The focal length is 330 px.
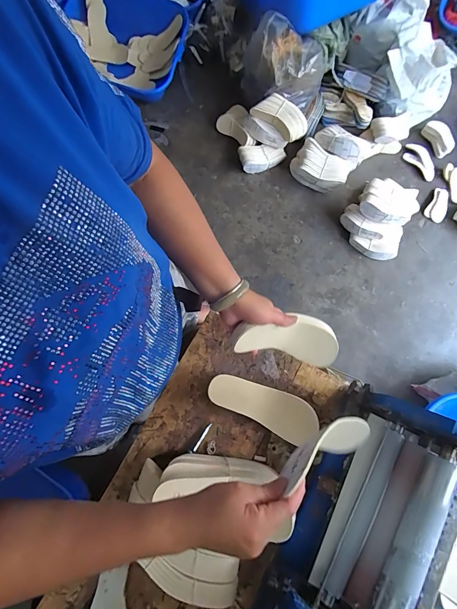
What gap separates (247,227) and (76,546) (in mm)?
1405

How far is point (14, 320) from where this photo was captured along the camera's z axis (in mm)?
211

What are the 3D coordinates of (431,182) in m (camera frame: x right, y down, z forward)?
(1.016, -0.612, 1.659)

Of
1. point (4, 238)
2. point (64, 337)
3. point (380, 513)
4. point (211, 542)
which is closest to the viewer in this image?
point (4, 238)

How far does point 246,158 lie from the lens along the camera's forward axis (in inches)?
61.54

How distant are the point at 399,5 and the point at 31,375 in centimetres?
210.1

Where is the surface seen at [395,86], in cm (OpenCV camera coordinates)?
(78.5, -102.6, 155.8)

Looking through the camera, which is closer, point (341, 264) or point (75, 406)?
point (75, 406)

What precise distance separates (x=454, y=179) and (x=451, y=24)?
78.6 centimetres

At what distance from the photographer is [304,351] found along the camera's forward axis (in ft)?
2.031

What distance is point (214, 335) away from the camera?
0.738 meters

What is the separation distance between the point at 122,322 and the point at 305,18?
66.70 inches

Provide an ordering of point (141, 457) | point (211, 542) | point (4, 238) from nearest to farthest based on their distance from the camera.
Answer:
point (4, 238)
point (211, 542)
point (141, 457)

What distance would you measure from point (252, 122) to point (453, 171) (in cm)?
103.8

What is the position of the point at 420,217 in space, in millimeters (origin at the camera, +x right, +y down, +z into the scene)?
(944, -428, 1631)

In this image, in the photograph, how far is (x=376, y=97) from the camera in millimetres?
1625

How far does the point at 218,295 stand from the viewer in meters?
0.487

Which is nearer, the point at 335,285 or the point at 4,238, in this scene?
the point at 4,238

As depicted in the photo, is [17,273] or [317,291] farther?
[317,291]

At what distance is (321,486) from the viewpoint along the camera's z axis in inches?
23.92

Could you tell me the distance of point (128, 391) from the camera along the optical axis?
358mm

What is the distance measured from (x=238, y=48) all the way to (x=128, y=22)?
23.04 inches

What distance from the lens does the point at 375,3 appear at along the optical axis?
1.524 meters
